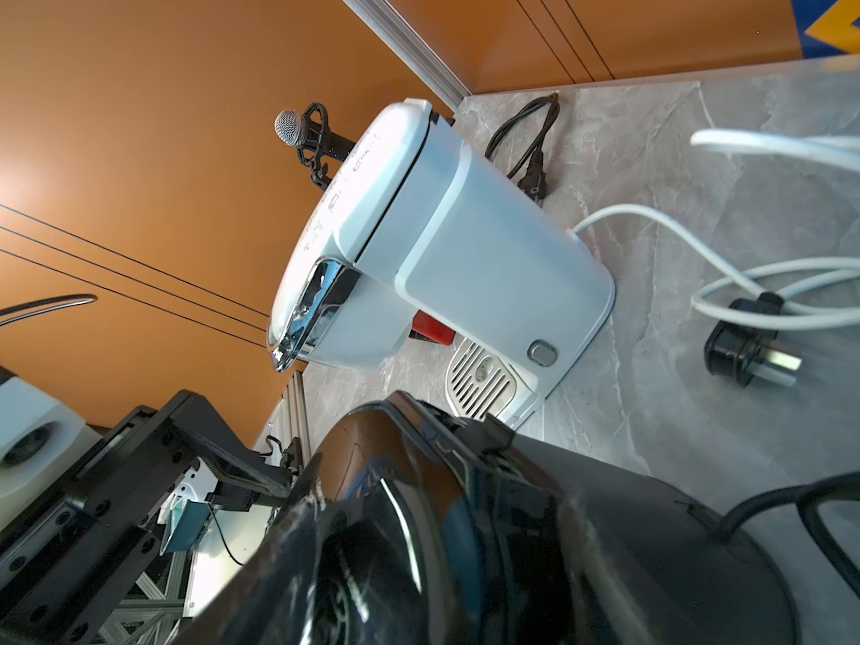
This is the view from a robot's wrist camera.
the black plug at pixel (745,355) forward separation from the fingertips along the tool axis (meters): 0.123
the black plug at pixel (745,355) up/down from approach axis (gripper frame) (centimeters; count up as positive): -2.9
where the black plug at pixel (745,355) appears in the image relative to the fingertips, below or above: above
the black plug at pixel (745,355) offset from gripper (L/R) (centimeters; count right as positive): +18.3
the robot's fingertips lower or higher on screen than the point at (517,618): higher
